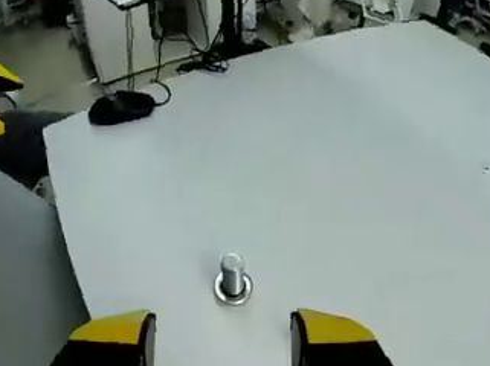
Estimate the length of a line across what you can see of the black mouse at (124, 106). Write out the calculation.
Actual size ≈ 11.0 cm
Edges: (89, 113), (155, 100)
Apparent size = √((155 − 89)² + (113 − 100)²) = 67 px
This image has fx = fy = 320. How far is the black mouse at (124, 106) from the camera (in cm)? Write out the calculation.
Depth = focal length × actual size ÷ apparent size = 320 × 11.0 ÷ 67 = 52.5 cm
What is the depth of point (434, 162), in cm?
40.4
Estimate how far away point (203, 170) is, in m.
0.415
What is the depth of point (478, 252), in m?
0.291
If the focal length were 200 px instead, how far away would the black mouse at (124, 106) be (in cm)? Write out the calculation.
Depth = focal length × actual size ÷ apparent size = 200 × 11.0 ÷ 67 = 32.8 cm
